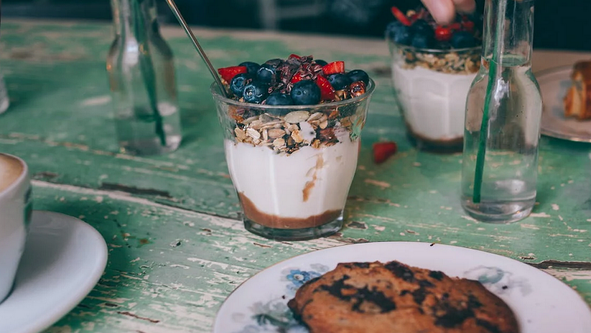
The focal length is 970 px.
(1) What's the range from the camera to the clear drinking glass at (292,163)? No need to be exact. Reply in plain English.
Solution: Somewhere near 553 mm.
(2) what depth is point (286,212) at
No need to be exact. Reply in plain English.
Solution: Somewhere near 571 mm.
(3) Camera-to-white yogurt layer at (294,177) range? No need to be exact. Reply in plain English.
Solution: Roughly 559 mm from the viewpoint.
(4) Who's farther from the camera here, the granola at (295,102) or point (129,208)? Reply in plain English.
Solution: I'd go with point (129,208).
